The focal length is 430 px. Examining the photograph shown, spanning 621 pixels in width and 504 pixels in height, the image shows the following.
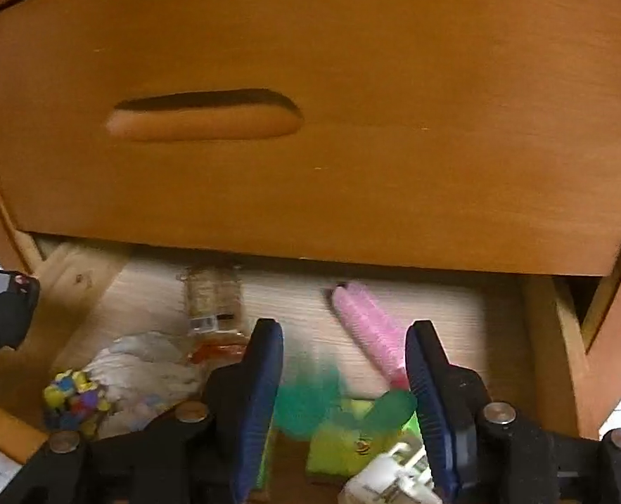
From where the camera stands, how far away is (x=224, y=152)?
7.32 inches

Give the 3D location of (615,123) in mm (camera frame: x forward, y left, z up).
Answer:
(130, -115, 46)

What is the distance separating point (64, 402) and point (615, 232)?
30.0 cm

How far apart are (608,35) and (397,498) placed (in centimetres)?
20.1

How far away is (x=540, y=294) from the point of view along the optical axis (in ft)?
0.83

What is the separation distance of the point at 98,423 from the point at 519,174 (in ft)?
0.82

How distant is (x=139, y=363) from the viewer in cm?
25.5

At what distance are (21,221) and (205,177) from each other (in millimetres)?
166

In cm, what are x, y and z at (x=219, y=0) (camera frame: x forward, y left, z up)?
(13.9, 3.5, 9.1)

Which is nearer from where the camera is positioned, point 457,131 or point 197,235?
point 457,131

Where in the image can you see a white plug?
(390, 488)

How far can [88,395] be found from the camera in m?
0.22

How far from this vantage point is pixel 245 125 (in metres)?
0.18

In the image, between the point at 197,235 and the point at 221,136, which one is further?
the point at 197,235

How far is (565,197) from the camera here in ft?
0.52

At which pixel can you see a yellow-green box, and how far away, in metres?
(344,446), 0.212 metres

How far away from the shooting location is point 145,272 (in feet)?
1.16

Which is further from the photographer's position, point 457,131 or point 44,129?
point 44,129

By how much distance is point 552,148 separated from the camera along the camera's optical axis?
0.477 ft
